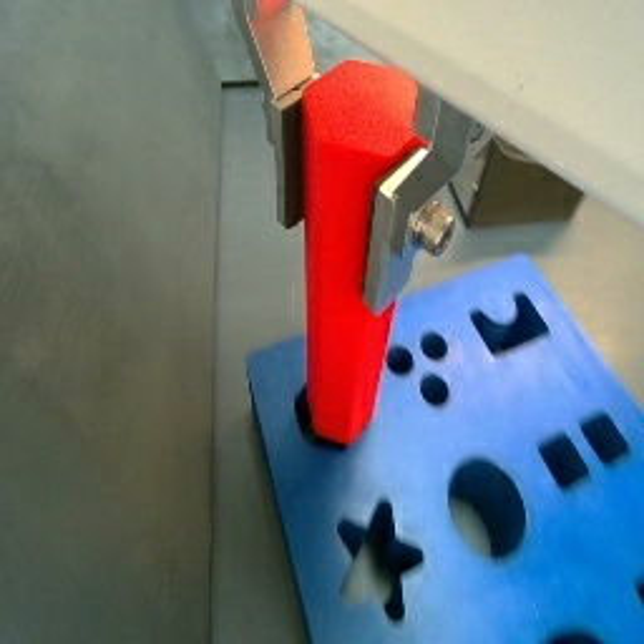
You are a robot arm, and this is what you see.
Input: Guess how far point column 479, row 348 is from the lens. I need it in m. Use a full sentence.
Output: In camera coordinates, point column 479, row 348 has a depth of 0.267 m.
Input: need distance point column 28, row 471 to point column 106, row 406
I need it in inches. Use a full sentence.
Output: The direct distance between point column 28, row 471 and point column 106, row 406 works out to 1.9 in.
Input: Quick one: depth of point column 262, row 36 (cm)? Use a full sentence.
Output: The camera sees point column 262, row 36 at a depth of 11.9 cm.
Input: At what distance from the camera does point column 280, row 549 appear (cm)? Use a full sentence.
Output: From the viewpoint of this photo, point column 280, row 549 is 25.1 cm away.
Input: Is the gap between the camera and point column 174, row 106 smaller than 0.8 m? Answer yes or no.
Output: Yes
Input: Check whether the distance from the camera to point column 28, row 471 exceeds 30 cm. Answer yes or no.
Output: No
